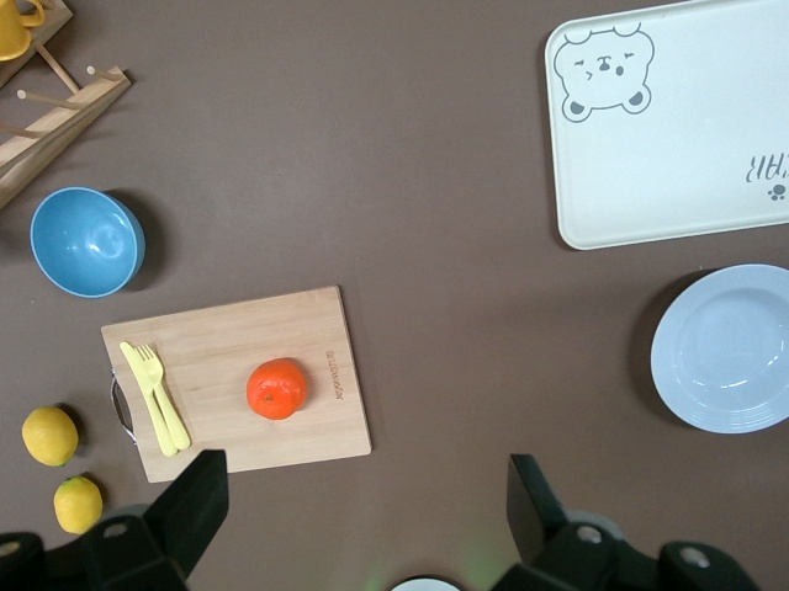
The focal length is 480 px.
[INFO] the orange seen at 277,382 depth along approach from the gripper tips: 41.9cm
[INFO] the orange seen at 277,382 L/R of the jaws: left
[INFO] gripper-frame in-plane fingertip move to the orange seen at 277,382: left 13.9cm and down 7.5cm
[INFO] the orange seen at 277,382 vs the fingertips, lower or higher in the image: higher
